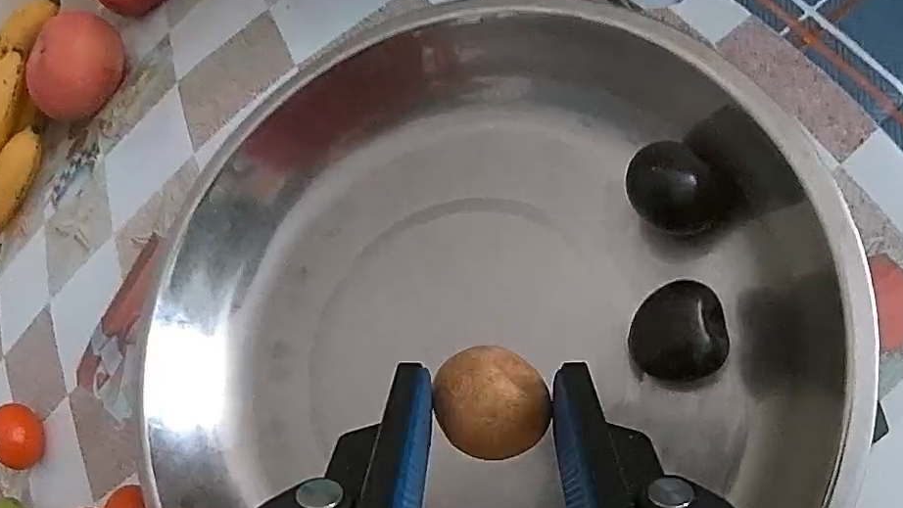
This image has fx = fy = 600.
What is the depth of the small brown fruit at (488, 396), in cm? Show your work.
Actual size ~ 2.5 cm
Edge pixels: (464, 349), (517, 454)
Size in pixels = sqrt((517 - 464)**2 + (454 - 349)**2) = 118 px
Distance = focal length * actual size / size in pixels = 600 * 2.5 / 118 = 12.7 cm
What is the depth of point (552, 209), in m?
0.194
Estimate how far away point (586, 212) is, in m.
0.189
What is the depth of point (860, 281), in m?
0.121
